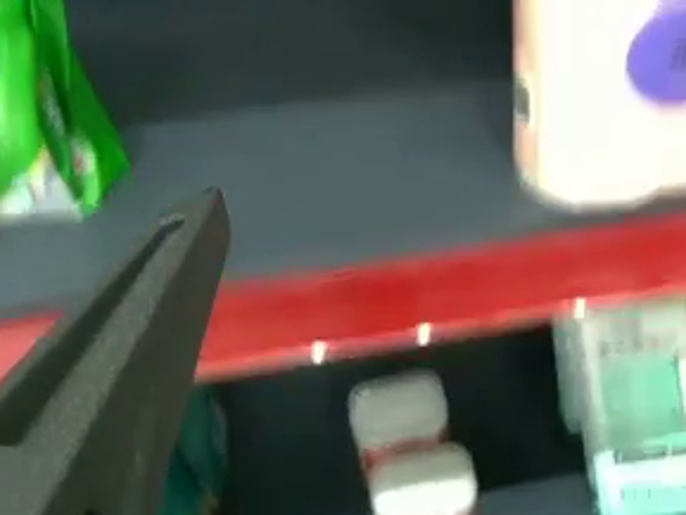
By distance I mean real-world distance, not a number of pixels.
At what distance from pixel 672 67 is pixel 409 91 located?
181mm

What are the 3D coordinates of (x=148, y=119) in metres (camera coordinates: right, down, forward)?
(-0.106, -0.078, 0.465)

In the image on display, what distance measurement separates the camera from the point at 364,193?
39.0cm

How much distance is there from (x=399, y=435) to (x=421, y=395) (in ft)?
0.129

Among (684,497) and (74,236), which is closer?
(74,236)

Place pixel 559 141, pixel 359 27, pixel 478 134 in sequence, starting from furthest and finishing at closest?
pixel 359 27 > pixel 478 134 > pixel 559 141

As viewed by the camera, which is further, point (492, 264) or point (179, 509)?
point (179, 509)

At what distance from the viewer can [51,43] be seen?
36.7cm

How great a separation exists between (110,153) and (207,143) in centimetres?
5.0

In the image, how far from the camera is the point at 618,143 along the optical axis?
326 millimetres

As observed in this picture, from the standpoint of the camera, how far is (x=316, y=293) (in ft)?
1.167

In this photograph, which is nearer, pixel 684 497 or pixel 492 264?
pixel 492 264

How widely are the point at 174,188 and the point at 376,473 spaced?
0.329 meters

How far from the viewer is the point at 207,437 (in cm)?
70.4

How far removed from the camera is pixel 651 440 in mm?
644

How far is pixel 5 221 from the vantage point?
1.346 feet

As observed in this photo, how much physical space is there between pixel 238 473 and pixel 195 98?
15.64 inches

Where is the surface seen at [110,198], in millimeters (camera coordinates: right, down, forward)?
(-113, -30, 414)

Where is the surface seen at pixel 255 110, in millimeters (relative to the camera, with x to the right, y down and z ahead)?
(-47, -84, 457)

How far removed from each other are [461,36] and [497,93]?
0.227 feet

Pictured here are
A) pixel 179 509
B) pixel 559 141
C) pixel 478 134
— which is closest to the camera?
pixel 559 141

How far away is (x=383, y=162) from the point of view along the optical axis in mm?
407

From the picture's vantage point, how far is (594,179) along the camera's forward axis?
13.50 inches
